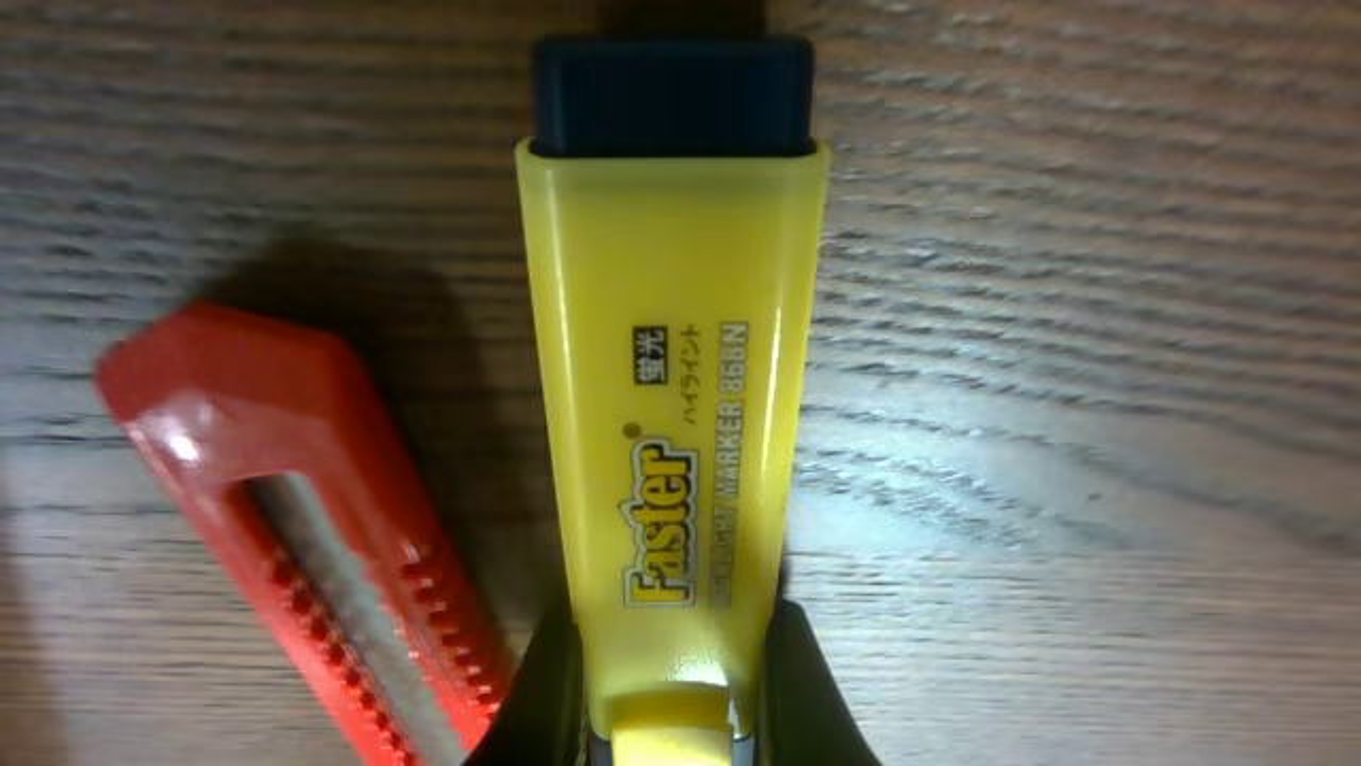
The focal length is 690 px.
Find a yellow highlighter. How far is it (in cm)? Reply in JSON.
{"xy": [670, 405], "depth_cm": 6.5}
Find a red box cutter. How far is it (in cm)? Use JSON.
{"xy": [298, 530], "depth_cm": 8.7}
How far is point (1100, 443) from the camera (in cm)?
8.5
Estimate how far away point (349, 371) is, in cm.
7.1
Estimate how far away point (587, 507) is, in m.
0.070
